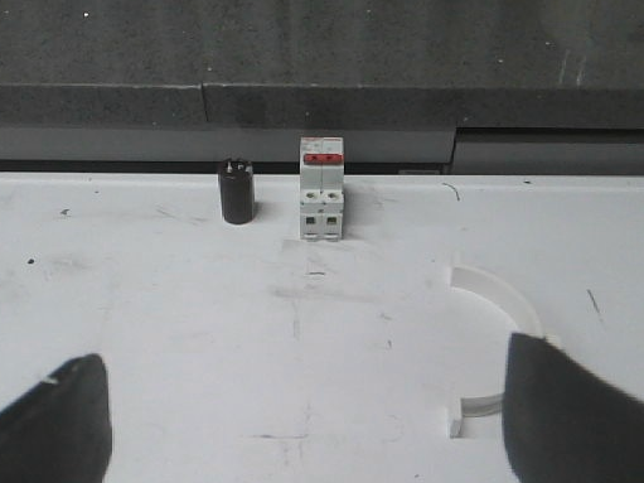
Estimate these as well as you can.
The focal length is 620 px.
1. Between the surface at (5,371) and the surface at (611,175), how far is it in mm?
548 mm
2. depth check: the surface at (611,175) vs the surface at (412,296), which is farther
the surface at (611,175)
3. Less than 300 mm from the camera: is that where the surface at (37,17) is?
nope
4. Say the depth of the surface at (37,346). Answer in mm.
438 mm
